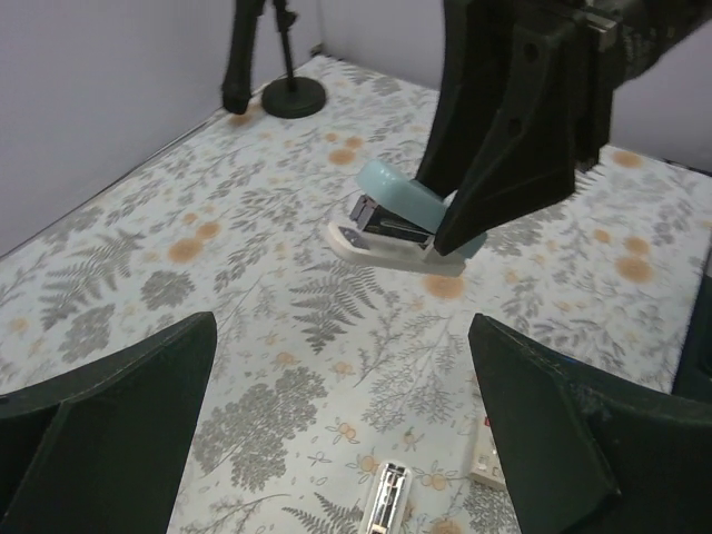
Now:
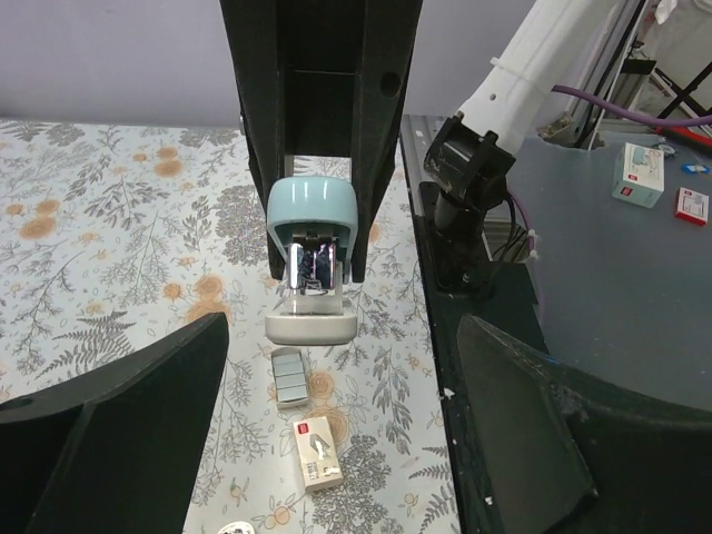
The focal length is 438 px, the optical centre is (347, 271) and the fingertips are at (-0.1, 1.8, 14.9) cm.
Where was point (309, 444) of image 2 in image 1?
[489, 438]
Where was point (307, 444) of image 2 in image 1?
[487, 437]
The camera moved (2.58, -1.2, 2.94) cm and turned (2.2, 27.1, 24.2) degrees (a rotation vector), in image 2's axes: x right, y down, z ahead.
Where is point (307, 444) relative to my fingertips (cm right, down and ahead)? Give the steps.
Match in image 1: (487, 437)
Lens distortion: small, but the point shifts too little to triangulate reliably
Depth by eye ≈ 35.8 cm
Right of the camera ≈ -3.3 cm
Down from the camera ≈ 14.3 cm
Offset = (right, down, depth) - fingertips = (-3.3, 14.3, 35.8) - (-0.1, 1.8, 14.9) = (-3.2, 12.5, 20.9) cm
Between the fingers? no
